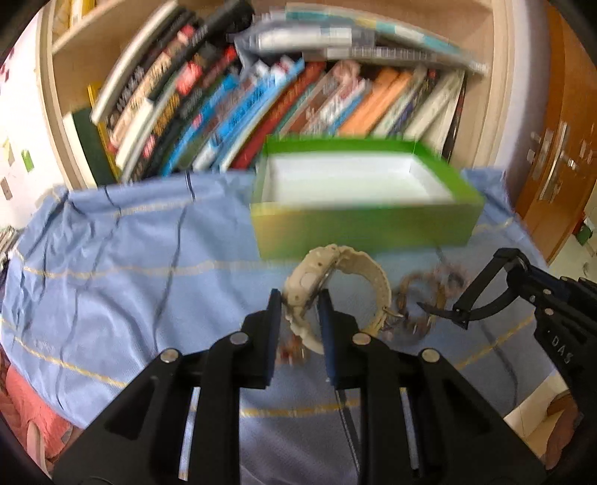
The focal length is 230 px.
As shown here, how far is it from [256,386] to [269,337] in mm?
21

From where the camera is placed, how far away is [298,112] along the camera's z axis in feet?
1.08

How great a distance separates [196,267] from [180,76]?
258mm

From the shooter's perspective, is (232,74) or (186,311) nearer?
(186,311)

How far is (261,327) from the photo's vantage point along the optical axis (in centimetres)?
8.6

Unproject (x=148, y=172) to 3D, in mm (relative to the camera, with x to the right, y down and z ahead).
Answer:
(-267, -114, 333)

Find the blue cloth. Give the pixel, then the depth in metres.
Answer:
(131, 261), 0.257 metres

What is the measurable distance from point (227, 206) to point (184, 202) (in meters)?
0.09

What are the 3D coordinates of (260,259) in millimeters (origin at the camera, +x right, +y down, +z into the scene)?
(-43, 25, 255)

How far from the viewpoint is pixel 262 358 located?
0.228 feet

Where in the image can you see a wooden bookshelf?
(54,118)

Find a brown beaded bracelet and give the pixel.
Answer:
(425, 295)

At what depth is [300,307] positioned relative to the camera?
0.391 feet

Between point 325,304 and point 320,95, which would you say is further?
point 320,95

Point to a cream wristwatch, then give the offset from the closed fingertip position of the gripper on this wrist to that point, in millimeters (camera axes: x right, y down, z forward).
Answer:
[336,287], offset (38, 16, 95)

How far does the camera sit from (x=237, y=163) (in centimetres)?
37.7

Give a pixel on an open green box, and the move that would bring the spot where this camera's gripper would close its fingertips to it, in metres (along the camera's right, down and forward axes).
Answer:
(358, 224), offset (0.059, -0.048, 0.090)

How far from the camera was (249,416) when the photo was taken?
0.439 feet

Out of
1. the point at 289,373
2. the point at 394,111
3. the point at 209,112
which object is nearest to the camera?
the point at 289,373

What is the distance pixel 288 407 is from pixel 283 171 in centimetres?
34.9

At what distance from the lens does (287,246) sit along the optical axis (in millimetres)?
236

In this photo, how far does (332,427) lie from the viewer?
5.05 inches
